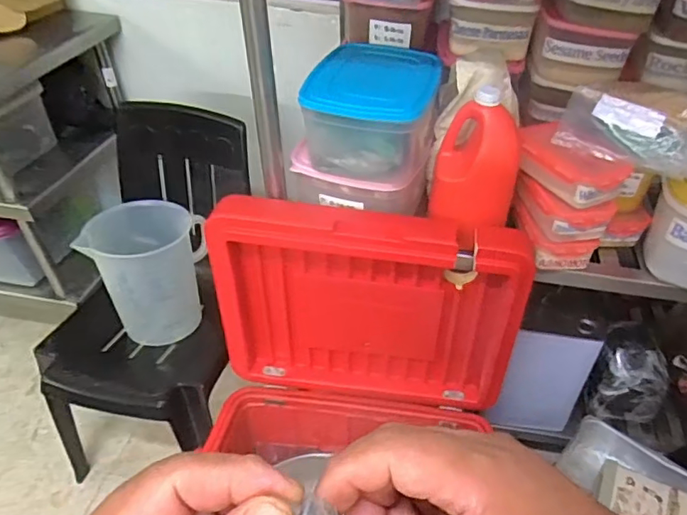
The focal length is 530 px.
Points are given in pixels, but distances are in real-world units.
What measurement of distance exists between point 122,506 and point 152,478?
1.2 cm

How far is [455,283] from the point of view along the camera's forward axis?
99.7 centimetres

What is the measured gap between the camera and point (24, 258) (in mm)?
1560

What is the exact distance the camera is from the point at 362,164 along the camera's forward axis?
35.44 inches

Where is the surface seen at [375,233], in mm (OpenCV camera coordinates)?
(58, -42, 924)

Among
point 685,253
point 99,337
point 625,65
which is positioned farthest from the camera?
point 99,337

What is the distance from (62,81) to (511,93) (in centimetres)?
120.5

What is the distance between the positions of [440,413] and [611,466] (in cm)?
37.3

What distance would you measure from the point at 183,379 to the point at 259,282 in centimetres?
51.4

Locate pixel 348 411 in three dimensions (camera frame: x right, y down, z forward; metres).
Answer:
(0.015, 0.352, 1.229)

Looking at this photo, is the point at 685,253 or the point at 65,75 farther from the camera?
the point at 65,75

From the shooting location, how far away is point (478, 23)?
103.2 centimetres

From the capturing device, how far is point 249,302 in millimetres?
1095

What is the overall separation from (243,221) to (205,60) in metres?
0.896

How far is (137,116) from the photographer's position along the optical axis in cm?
125.1

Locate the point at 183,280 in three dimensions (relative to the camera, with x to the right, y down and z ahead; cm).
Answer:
(-34.2, 5.1, 122.6)

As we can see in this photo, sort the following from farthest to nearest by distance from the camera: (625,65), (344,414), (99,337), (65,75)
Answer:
(65,75) → (99,337) → (344,414) → (625,65)

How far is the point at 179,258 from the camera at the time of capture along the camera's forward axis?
1193 millimetres

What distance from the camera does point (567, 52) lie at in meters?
0.971

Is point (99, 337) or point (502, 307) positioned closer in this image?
point (502, 307)

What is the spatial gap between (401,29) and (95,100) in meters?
0.970

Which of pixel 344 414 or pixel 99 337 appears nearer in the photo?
pixel 344 414

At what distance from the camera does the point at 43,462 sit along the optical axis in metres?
1.473
